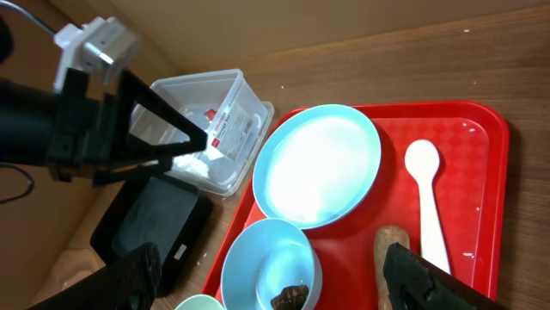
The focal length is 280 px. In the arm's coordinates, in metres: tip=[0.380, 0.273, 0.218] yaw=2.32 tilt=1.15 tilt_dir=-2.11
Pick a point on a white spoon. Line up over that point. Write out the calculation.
White spoon: at (421, 155)
Where the gripper would land: below the picture
Offset right in the picture ≈ 0.061 m
Offset up in the picture ≈ 0.156 m
Picture right, in the arm's axes = (cos(yaw), sin(yaw)) = (cos(2.32), sin(2.32)) = (-0.681, 0.732)
Picture up, in the arm's axes = (-sin(yaw), cos(yaw)) = (-0.732, -0.681)
Move = offset right * picture right + offset up * picture up = 0.061 * (-0.681, 0.732) + 0.156 * (-0.732, -0.681) = (-0.156, -0.062) m
Goal = tip + move = (0.380, 0.273) + (-0.156, -0.062) = (0.224, 0.211) m
Length of the move = sqrt((-0.156)^2 + (-0.062)^2) = 0.168 m
Lined up before the move (within 0.02 m)? 0.168 >= 0.02, so no
